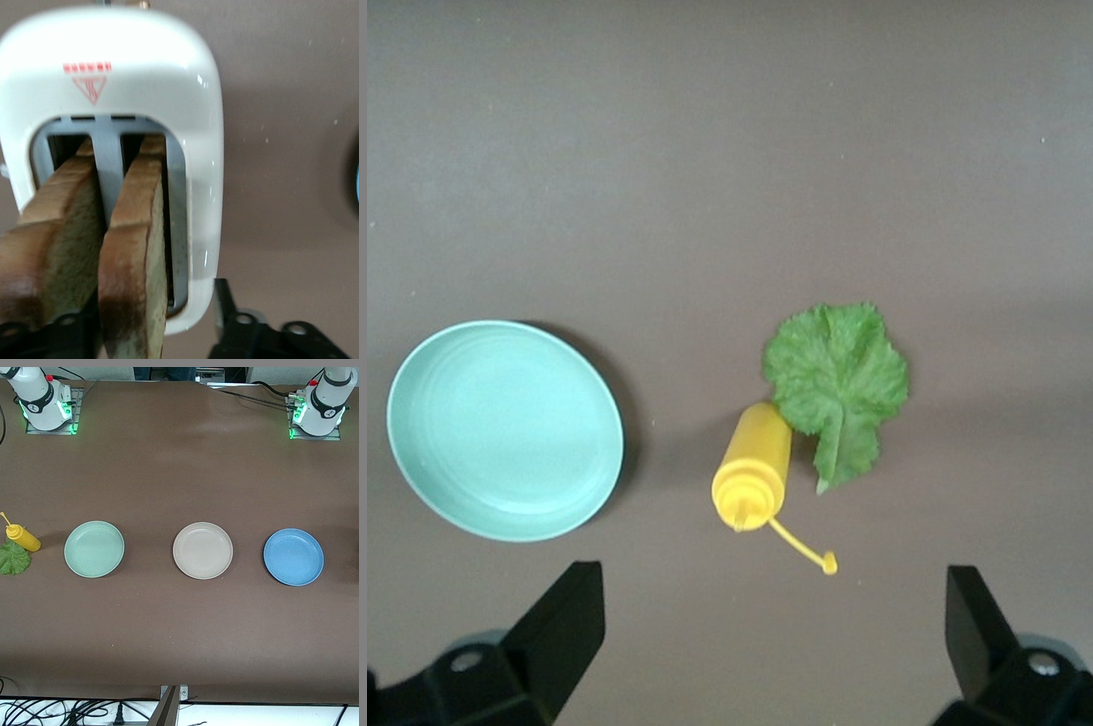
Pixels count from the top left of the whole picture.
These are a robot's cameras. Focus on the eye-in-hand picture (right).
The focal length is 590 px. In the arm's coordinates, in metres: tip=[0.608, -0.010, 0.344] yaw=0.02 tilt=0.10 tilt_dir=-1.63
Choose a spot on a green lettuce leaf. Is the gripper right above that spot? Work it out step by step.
Green lettuce leaf: pixel (836, 379)
Going straight down, the gripper lands at: (804, 352)
Offset right in the image ≈ 0.027 m
Offset up in the image ≈ -0.024 m
Image right, in the arm's axes = (cos(yaw), sin(yaw)) = (cos(0.02), sin(0.02)) = (1.000, 0.020)
Image up, in the arm's axes = (-sin(yaw), cos(yaw)) = (-0.020, 1.000)
Move = offset right * image right + offset up * image up = 0.027 * (1.000, 0.020) + (-0.024) * (-0.020, 1.000) = (0.027, -0.023) m
Target = tip + move = (0.608, -0.010) + (0.027, -0.023) = (0.635, -0.033) m
Length of the move = sqrt(0.027^2 + (-0.023)^2) = 0.035 m
Lined up (within 0.02 m)? 0.035 >= 0.02, so no
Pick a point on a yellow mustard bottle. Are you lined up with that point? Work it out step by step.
Yellow mustard bottle: pixel (751, 466)
Going straight down, the gripper lands at: (804, 352)
Offset right in the image ≈ -0.032 m
Offset up in the image ≈ -0.050 m
Image right, in the arm's axes = (cos(yaw), sin(yaw)) = (cos(0.02), sin(0.02)) = (1.000, 0.020)
Image up, in the arm's axes = (-sin(yaw), cos(yaw)) = (-0.020, 1.000)
Move = offset right * image right + offset up * image up = -0.032 * (1.000, 0.020) + (-0.050) * (-0.020, 1.000) = (-0.031, -0.051) m
Target = tip + move = (0.608, -0.010) + (-0.031, -0.051) = (0.577, -0.061) m
Length of the move = sqrt((-0.031)^2 + (-0.051)^2) = 0.060 m
Lined up (within 0.02 m)? 0.060 >= 0.02, so no
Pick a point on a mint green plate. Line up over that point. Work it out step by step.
Mint green plate: pixel (506, 430)
Going straight down, the gripper lands at: (804, 352)
Offset right in the image ≈ -0.262 m
Offset up in the image ≈ -0.068 m
Image right, in the arm's axes = (cos(yaw), sin(yaw)) = (cos(0.02), sin(0.02)) = (1.000, 0.020)
Image up, in the arm's axes = (-sin(yaw), cos(yaw)) = (-0.020, 1.000)
Move = offset right * image right + offset up * image up = -0.262 * (1.000, 0.020) + (-0.068) * (-0.020, 1.000) = (-0.261, -0.073) m
Target = tip + move = (0.608, -0.010) + (-0.261, -0.073) = (0.347, -0.083) m
Length of the move = sqrt((-0.261)^2 + (-0.073)^2) = 0.271 m
Lined up already (within 0.02 m)? 0.271 >= 0.02, so no
